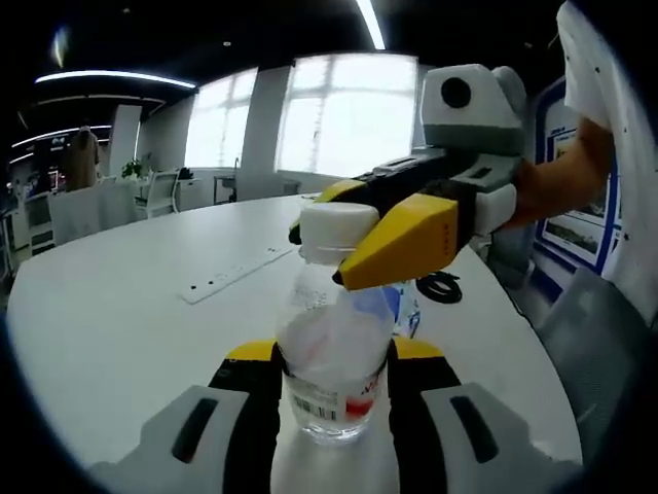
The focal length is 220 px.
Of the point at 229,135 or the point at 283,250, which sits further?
the point at 229,135

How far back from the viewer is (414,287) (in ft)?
1.36

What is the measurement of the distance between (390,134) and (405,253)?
8.568 feet

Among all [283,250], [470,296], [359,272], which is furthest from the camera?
[283,250]

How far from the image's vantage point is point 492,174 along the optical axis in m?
0.08

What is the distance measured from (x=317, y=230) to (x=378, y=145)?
2592 mm

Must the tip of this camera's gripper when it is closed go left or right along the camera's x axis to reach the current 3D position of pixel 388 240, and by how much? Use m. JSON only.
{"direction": "right", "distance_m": 0.020}

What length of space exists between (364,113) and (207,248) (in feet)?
8.25

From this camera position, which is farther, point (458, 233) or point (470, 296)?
point (470, 296)

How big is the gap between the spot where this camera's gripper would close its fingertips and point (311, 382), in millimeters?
42

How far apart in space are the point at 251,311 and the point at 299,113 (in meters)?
2.95

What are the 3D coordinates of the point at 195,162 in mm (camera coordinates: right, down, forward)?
(-2697, -1589, 3337)

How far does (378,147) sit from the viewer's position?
2343 millimetres

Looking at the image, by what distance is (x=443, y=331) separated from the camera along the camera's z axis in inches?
11.08

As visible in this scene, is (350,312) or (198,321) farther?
(198,321)

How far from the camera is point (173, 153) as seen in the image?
3474 mm

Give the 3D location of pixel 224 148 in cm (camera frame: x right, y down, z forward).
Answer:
(-188.1, -162.4, 308.0)

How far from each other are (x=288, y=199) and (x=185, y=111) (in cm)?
425.9

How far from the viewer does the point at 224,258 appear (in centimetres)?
41.9

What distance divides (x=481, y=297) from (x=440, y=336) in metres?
0.21

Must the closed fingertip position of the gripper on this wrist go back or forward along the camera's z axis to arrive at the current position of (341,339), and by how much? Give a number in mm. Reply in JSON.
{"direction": "back", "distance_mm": 41}

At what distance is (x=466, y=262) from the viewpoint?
0.61m

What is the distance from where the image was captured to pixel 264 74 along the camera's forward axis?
8.074 ft

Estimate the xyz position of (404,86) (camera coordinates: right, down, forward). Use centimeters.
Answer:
(84.0, -190.3, 201.5)

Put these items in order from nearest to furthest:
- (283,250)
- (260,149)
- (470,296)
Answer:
(470,296)
(283,250)
(260,149)

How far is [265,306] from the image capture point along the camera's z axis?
29.7 cm

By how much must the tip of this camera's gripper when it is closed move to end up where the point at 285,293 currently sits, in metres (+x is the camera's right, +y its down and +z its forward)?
(-0.078, 0.030, 0.214)
